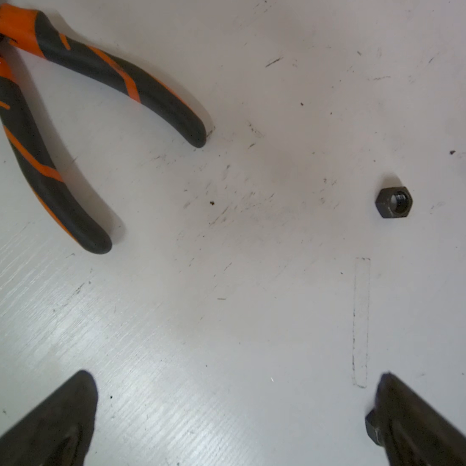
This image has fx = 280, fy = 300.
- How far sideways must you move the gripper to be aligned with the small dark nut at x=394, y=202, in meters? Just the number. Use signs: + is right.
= +0.113
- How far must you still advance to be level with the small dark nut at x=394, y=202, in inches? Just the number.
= 4.9
